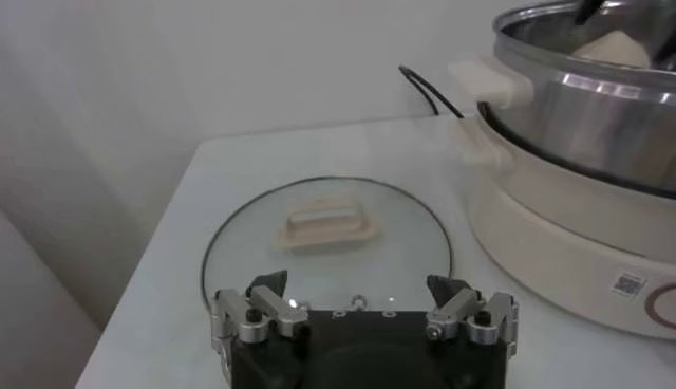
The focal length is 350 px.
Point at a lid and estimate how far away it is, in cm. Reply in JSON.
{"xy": [341, 229], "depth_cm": 36.7}
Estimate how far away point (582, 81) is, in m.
0.22
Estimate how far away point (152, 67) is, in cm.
55.1
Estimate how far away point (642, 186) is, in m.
0.22
